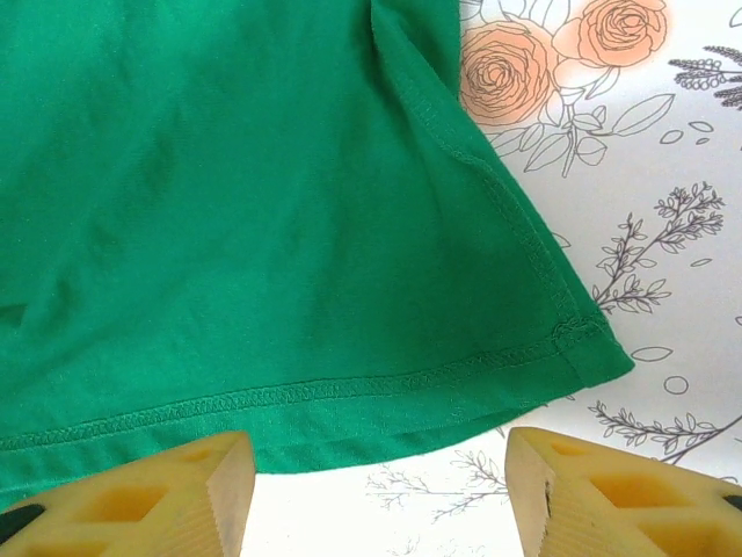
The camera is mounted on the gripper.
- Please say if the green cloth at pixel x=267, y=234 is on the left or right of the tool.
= left
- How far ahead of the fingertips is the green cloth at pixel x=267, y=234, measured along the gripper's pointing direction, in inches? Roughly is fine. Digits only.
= 4
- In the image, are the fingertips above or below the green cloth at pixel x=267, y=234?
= below
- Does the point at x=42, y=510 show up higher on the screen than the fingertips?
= no
